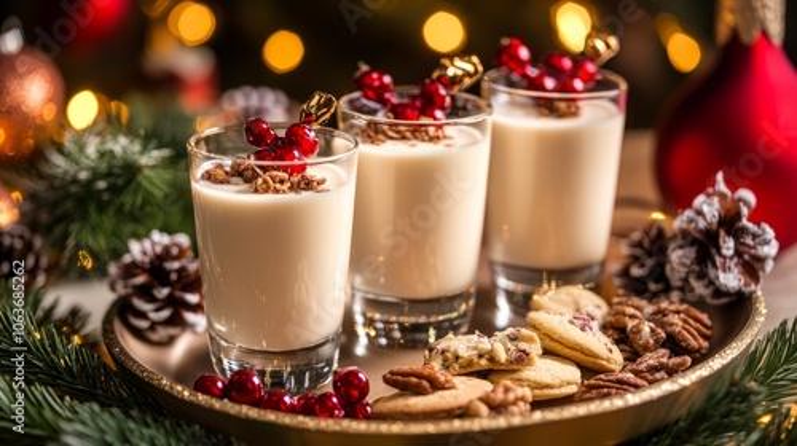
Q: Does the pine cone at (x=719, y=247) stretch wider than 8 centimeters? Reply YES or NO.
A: NO
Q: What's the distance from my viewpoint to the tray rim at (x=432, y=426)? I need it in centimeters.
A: 54.1 centimeters
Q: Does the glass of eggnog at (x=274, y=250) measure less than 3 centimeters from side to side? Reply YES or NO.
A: NO
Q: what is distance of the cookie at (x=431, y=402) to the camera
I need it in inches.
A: 22.1 inches
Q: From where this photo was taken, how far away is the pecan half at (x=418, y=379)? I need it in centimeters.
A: 57.4 centimeters
